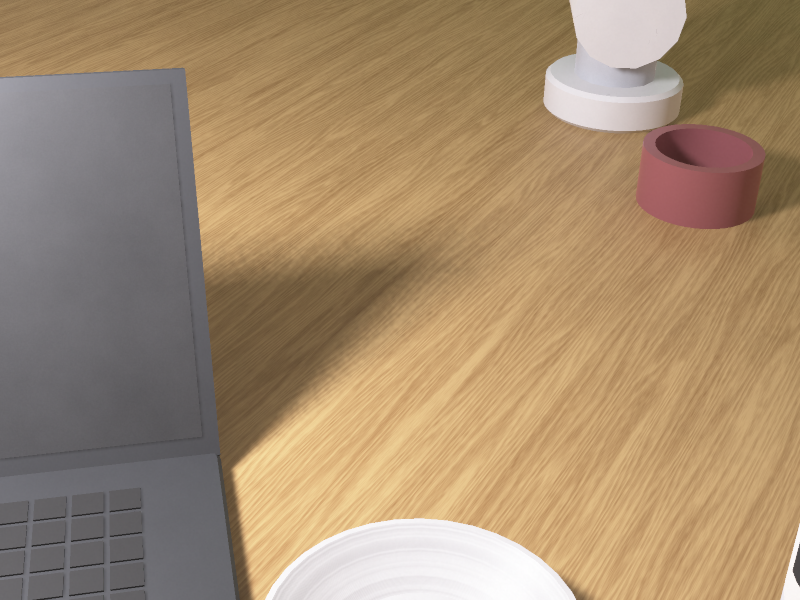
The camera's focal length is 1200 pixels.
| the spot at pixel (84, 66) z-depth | 47in |
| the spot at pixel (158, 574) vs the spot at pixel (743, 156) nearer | the spot at pixel (158, 574) |
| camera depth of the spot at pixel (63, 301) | 26in |
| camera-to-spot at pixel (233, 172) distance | 39in |
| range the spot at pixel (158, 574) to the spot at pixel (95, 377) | 5in |
